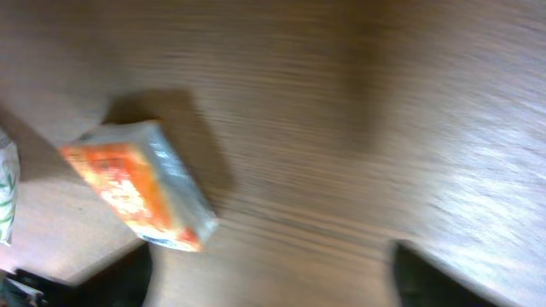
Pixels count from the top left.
**Teleop question: on the wrist feed, do I drive up or down to aim at the packet near (122, 157)?**
Up.

**How far in front of the end effector tip, along its axis, is the packet near (122, 157)? No need to be exact.**
Approximately 4 centimetres.

**Relative to the hand, does the packet near (122, 157) fall on the left or right?**
Left.

